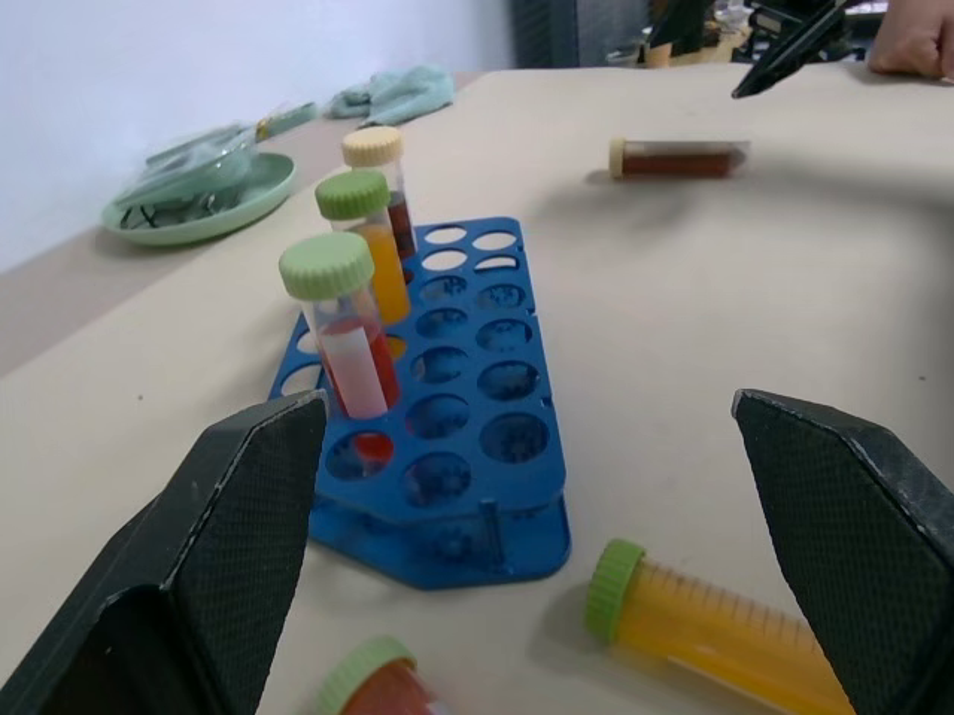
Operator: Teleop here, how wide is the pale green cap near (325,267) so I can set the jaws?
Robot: I'd estimate 3.2 cm.
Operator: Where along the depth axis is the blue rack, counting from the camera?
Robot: I'd estimate 20.4 cm.
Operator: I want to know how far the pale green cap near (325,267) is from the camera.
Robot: I'd estimate 20.9 cm.
